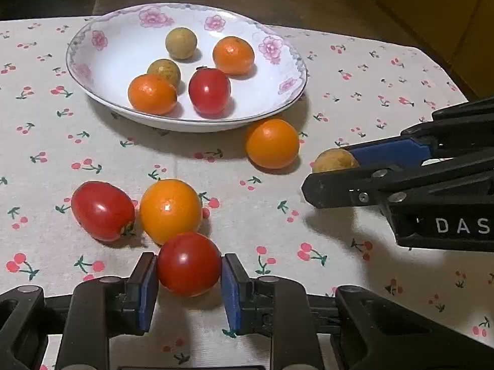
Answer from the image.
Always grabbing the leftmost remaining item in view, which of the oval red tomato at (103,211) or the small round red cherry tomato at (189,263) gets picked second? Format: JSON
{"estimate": "the small round red cherry tomato"}
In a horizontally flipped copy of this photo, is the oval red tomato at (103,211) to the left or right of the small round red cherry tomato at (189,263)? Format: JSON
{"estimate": "right"}
